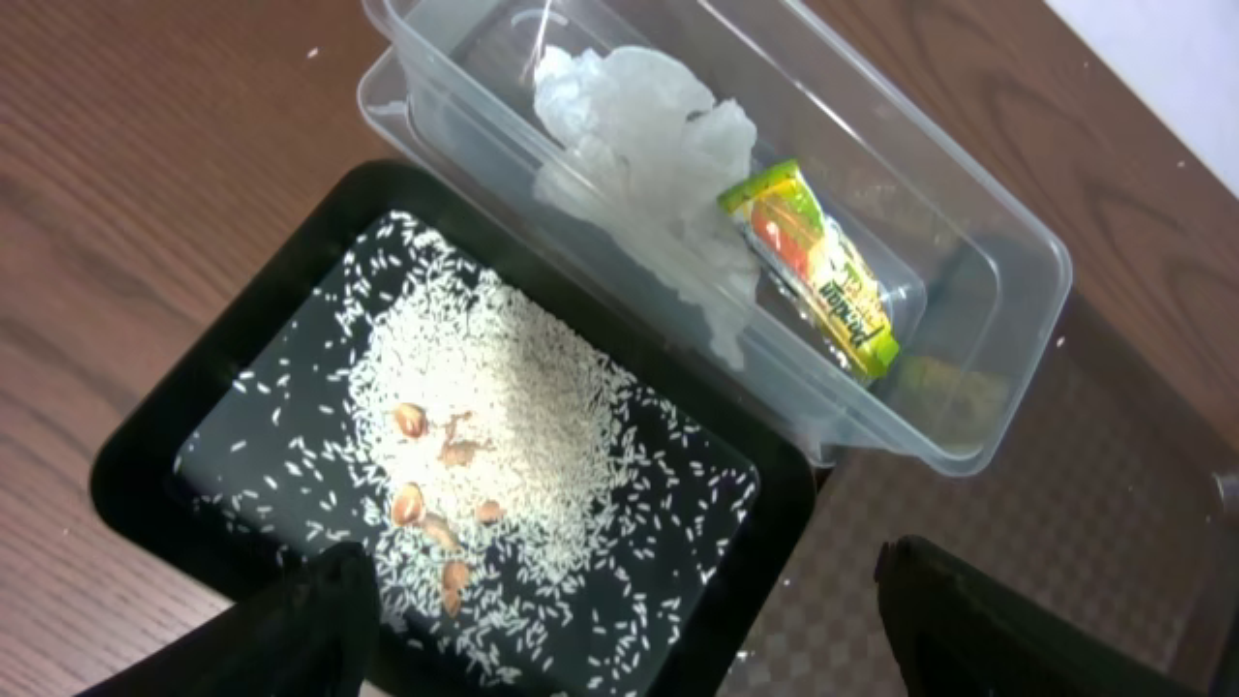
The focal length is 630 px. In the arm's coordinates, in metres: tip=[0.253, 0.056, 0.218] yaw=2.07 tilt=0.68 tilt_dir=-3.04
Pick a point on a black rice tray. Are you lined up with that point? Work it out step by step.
Black rice tray: at (390, 413)
Spot straight below the gripper: (483, 487)
Error right in the picture ≈ -0.046 m
Error up in the picture ≈ 0.034 m
Picture right, in the arm's axes = (cos(yaw), sin(yaw)) = (cos(2.07), sin(2.07)) = (-0.479, 0.878)
Picture up, in the arm's axes = (-sin(yaw), cos(yaw)) = (-0.878, -0.479)
Move = error right × picture right + error up × picture up = -0.046 × (-0.479, 0.878) + 0.034 × (-0.878, -0.479) = (-0.008, -0.057) m
Target = tip + move = (0.253, 0.056) + (-0.008, -0.057) = (0.245, -0.001) m
Distance to move = √((-0.008)² + (-0.057)²) = 0.058 m
Lined up (within 0.02 m)? 0.058 ≥ 0.02, so no
